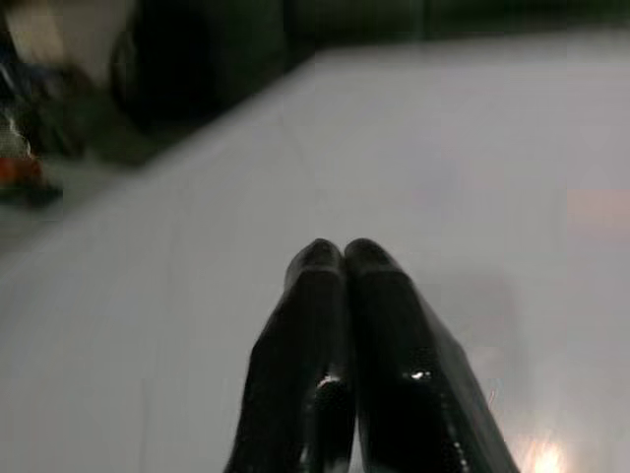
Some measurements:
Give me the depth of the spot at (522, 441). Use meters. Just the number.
0.135
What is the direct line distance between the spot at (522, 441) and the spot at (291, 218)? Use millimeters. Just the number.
174
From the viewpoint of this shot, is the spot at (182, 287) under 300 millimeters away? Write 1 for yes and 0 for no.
1
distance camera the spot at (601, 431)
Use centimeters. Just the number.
13.4
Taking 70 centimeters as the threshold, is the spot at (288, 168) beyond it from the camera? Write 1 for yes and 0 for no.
0
